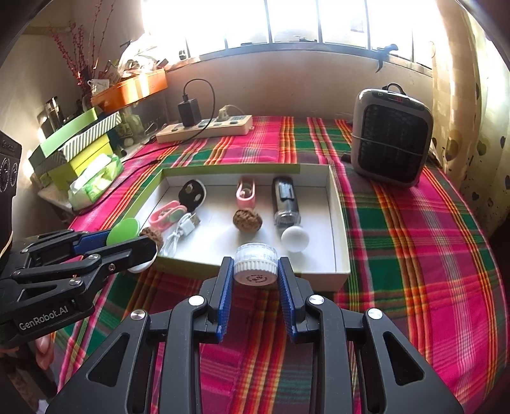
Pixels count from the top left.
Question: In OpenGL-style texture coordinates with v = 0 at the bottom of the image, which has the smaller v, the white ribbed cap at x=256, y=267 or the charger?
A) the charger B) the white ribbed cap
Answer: B

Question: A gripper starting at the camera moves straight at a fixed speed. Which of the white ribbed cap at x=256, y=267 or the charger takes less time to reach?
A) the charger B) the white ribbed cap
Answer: B

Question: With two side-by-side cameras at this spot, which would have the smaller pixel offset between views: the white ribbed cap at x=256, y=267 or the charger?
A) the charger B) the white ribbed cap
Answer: A

